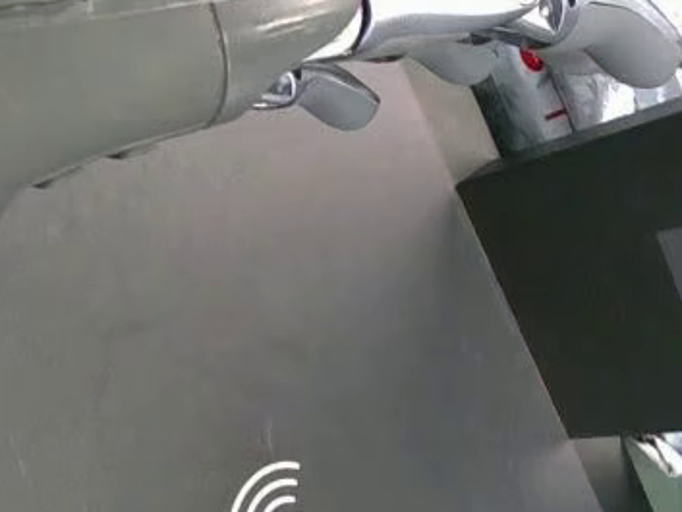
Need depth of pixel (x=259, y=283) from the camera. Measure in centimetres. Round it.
33 cm
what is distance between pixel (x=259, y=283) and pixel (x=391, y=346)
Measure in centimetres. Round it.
7 cm
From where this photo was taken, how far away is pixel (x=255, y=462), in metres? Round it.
0.31 m
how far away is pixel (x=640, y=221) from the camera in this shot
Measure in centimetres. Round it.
35 cm
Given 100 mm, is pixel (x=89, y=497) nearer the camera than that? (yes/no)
No
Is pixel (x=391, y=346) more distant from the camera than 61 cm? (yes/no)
No
